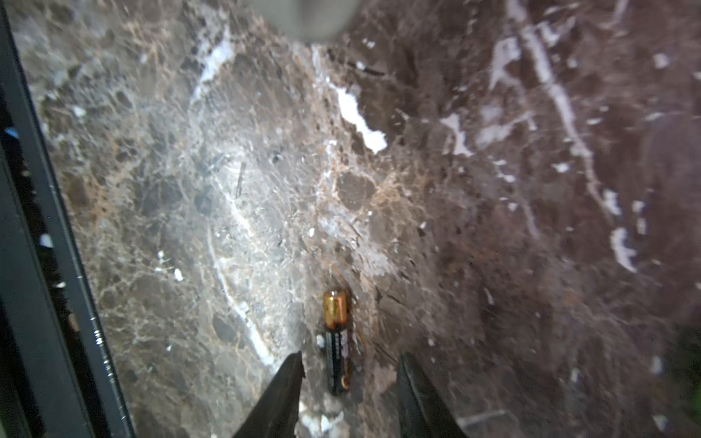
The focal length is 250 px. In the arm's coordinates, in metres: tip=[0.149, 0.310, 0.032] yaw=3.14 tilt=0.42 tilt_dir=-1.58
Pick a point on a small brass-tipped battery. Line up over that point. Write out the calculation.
Small brass-tipped battery: pixel (334, 297)
Going straight down, the gripper lands at: (344, 348)
Gap right in the image ≈ -0.004 m
Gap up in the image ≈ 0.021 m
Image right, in the arm's axes = (cos(yaw), sin(yaw)) = (cos(3.14), sin(3.14)) = (-1.000, 0.002)
Image up, in the arm's axes = (-sin(yaw), cos(yaw)) = (-0.002, -1.000)
Move = gap right · image right + gap up · image up = -0.004 · (-1.000, 0.002) + 0.021 · (-0.002, -1.000) = (0.004, -0.021) m
Goal = tip + move = (0.149, 0.310) + (0.004, -0.021) = (0.153, 0.289) m
Distance to move = √(0.004² + (-0.021)²) = 0.021 m
Lined up already (within 0.02 m)? 0.021 ≥ 0.02, so no
